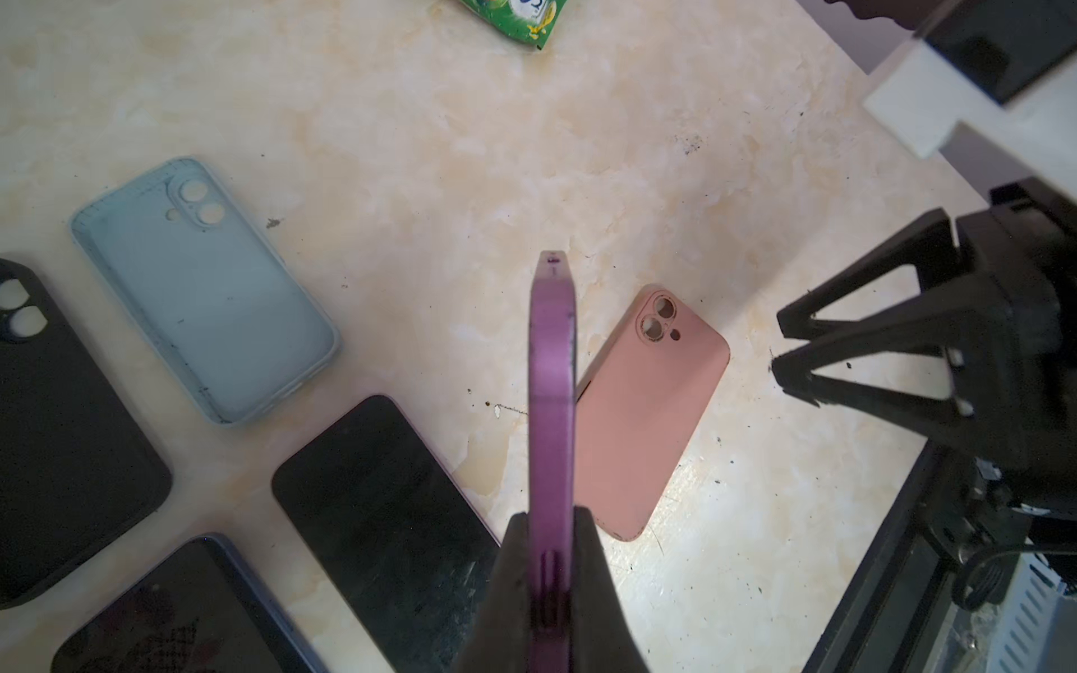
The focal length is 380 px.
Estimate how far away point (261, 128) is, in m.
0.253
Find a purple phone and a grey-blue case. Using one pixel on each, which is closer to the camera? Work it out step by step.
Purple phone: at (551, 335), depth ≈ 5.8 cm
Grey-blue case: at (237, 328), depth ≈ 21.7 cm
Depths: 5.8 < 21.7
Answer: purple phone
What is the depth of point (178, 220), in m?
0.227
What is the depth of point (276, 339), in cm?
22.0
